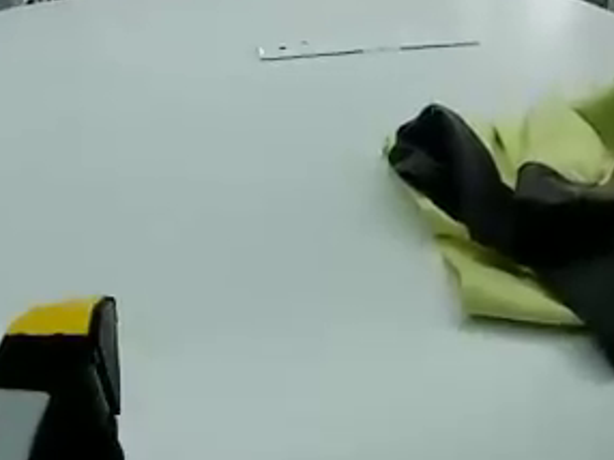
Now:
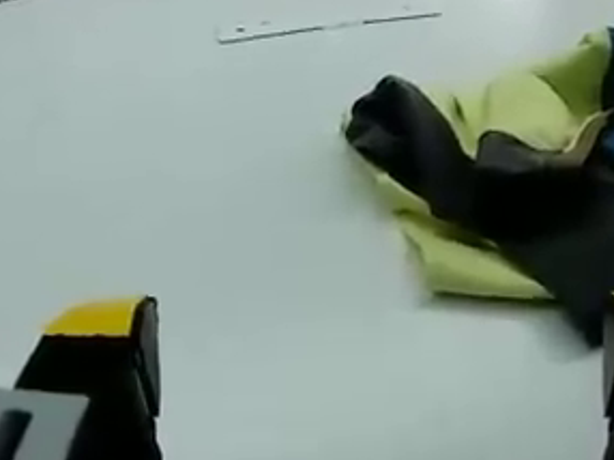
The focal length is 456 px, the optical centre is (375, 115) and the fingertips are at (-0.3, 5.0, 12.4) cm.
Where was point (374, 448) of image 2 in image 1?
[406, 459]
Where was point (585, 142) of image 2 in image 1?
out of view
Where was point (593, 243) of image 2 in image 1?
out of view
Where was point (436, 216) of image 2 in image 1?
[476, 241]
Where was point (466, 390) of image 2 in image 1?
[499, 408]
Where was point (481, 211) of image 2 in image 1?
[519, 240]
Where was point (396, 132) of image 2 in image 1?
[438, 158]
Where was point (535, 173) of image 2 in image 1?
[571, 204]
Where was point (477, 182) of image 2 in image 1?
[515, 211]
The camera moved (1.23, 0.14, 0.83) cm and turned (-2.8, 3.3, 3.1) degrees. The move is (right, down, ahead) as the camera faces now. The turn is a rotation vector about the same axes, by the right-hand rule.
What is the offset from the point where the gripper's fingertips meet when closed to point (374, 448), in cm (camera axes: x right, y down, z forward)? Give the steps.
In image 1: (406, 459)
Lens distortion: too large to triangulate
Depth by eye: about 14.0 cm
Right of the camera: about 0.0 cm
Down from the camera: about 12.7 cm
Offset = (right, down, depth) - fingertips = (0.0, 12.7, 14.0) - (-0.3, 5.0, 12.4) = (0.3, 7.7, 1.6) cm
Between the fingers? no
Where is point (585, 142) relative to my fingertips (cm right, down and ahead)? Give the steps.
In image 1: out of view, so can't triangulate
Depth by eye: about 26.3 cm
Right of the camera: about 13.1 cm
Down from the camera: about 1.7 cm
Offset = (right, down, depth) - fingertips = (13.1, 1.7, 26.3) - (-0.3, 5.0, 12.4) = (13.4, -3.3, 13.9) cm
Between the fingers? no
